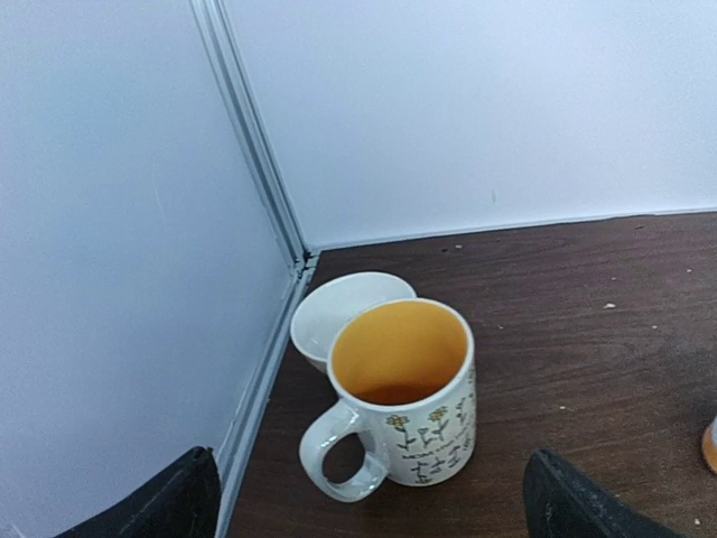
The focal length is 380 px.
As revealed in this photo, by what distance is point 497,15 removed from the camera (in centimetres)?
36.1

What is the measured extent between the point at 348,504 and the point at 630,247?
443 millimetres

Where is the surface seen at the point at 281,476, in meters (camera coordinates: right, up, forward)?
(-0.074, -0.168, 0.287)

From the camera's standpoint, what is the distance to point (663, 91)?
36.6cm

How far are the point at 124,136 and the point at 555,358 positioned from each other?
17.45 inches

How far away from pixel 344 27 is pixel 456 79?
155 mm

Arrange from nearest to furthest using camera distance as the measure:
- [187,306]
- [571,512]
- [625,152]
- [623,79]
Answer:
[571,512] < [187,306] < [623,79] < [625,152]

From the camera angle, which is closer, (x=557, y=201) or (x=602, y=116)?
(x=602, y=116)

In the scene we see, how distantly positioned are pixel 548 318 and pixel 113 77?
482 mm

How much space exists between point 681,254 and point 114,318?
0.621 meters

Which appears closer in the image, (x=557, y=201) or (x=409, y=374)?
(x=409, y=374)

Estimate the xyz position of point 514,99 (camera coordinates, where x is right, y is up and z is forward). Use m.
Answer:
(0.187, 0.232, 0.422)

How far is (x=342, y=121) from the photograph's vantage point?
18.73 inches

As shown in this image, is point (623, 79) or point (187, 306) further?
point (623, 79)

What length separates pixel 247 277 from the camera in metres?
0.461

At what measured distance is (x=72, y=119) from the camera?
21.3 centimetres

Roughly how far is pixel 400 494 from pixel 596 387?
19.1 centimetres

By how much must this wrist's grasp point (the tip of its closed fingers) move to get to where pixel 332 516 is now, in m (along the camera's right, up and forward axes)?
(-0.029, -0.129, 0.158)

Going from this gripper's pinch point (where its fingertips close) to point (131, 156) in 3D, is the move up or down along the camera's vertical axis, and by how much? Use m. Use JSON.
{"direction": "up", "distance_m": 0.164}

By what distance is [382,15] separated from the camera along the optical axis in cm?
38.2

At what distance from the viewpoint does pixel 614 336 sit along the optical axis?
0.315 metres

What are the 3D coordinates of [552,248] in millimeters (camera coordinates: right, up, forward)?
(237, 41, 446)

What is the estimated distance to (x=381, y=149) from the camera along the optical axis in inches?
19.41

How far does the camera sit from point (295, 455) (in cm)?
30.3

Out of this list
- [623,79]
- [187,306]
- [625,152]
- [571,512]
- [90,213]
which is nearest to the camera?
[571,512]

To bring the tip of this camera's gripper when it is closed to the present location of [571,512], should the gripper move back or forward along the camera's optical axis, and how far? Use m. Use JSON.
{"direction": "back", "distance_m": 0.026}

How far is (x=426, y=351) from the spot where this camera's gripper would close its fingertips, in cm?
17.4
